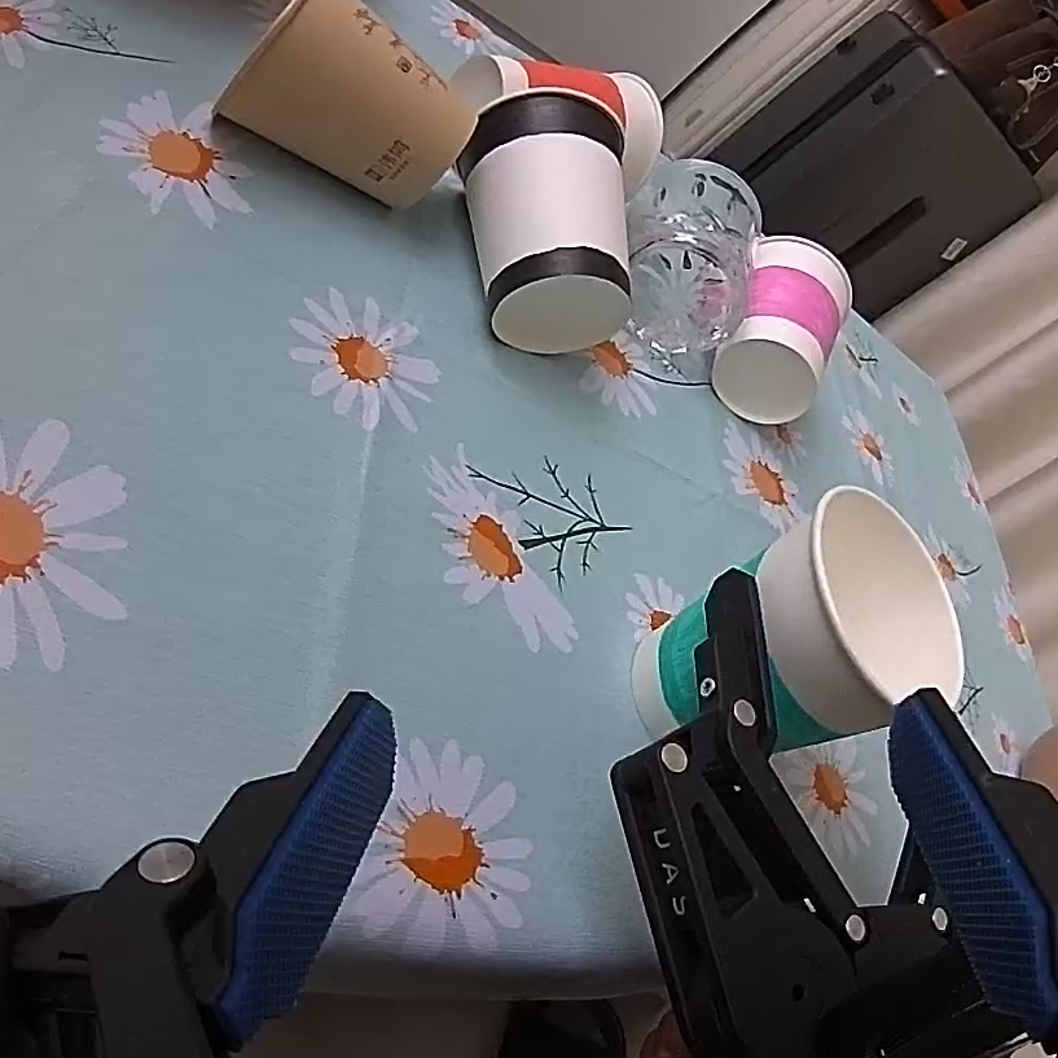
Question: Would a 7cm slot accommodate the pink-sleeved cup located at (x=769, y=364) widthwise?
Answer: Yes

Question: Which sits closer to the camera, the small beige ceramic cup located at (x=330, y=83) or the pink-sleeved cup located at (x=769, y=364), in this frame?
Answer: The small beige ceramic cup

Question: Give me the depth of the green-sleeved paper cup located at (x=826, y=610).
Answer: 20.4cm

